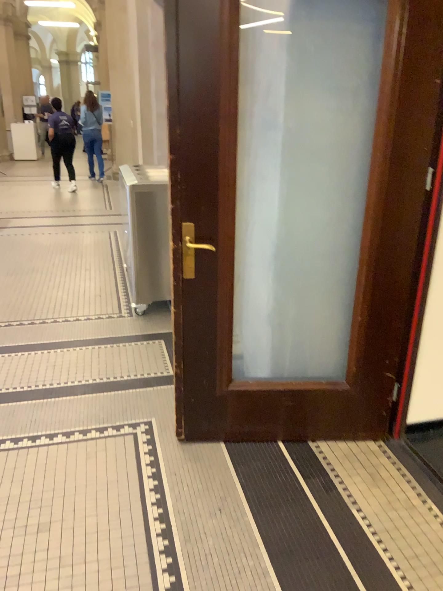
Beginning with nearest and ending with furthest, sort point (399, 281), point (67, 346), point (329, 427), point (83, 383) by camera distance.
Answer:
1. point (399, 281)
2. point (329, 427)
3. point (83, 383)
4. point (67, 346)

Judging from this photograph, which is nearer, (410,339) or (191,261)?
(191,261)

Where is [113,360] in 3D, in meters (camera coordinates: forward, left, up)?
(3.19, 0.71, -0.43)

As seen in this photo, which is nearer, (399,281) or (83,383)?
(399,281)

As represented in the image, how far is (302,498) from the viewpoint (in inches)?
81.2

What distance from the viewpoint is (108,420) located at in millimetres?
2551

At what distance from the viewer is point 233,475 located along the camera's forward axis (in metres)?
2.19

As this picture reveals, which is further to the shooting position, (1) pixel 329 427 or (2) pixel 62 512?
(1) pixel 329 427

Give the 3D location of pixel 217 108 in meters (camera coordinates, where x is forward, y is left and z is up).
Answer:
(1.86, 0.02, 0.70)

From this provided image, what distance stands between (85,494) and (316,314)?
132cm

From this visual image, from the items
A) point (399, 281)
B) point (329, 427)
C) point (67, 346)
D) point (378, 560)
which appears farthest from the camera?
point (67, 346)

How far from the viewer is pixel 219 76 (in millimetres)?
1815

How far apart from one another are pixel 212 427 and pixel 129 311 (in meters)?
1.73

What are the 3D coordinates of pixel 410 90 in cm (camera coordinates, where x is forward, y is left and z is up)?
(186, -71, 77)

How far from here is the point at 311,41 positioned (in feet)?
6.52

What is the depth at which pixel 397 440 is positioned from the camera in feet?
7.90

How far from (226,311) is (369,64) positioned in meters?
1.18

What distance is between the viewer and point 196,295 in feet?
6.92

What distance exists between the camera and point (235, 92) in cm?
185

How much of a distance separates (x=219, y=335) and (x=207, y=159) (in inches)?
29.4

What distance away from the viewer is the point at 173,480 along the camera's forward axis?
7.07 feet

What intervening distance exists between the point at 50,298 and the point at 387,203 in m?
3.08

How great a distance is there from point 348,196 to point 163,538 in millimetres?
1605
